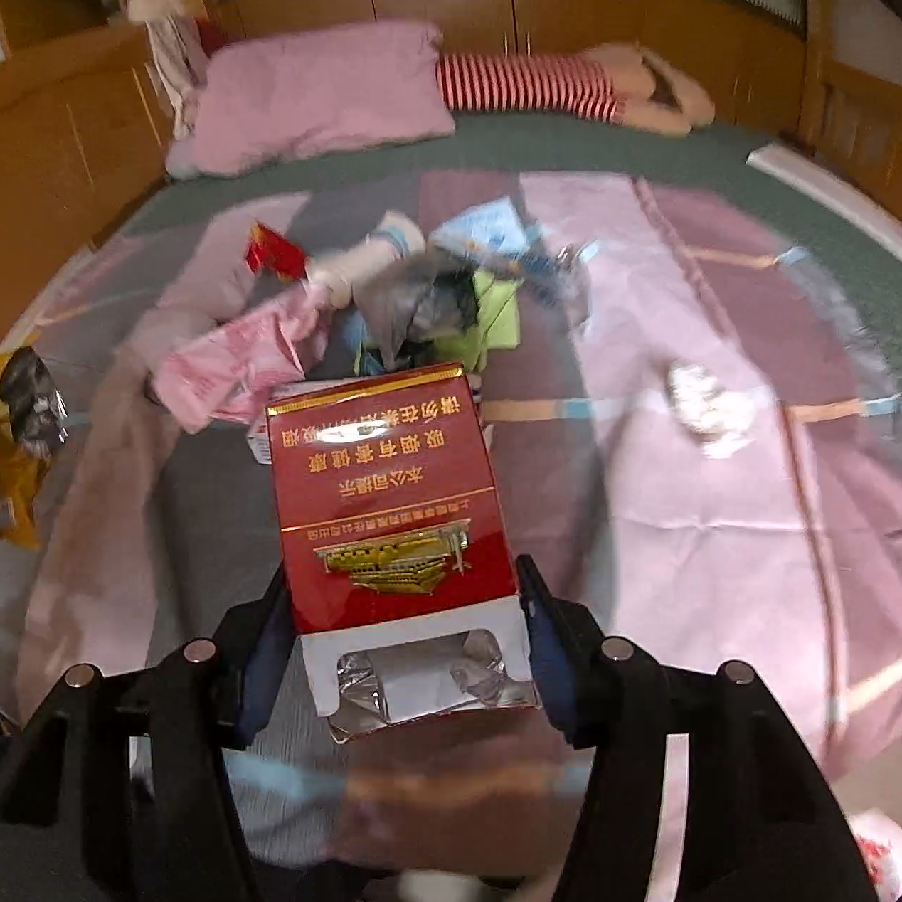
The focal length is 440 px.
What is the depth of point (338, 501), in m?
0.10
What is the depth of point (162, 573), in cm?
22.1
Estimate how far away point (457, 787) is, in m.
0.15
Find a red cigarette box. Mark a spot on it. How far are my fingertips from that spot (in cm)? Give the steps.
Where the fingertips would meet: at (415, 576), depth ≈ 12.9 cm
Red cigarette box: at (390, 521), depth ≈ 10.3 cm
Ahead = object depth − fingertip depth = 10.3 − 12.9 = -2.6 cm
Right of the fingertips ≈ -0.6 cm
Down from the fingertips ≈ -2.1 cm
Total distance = √(ahead² + right² + down²) = √((-2.6)² + (-0.6)² + (-2.1)²) = 3.4 cm
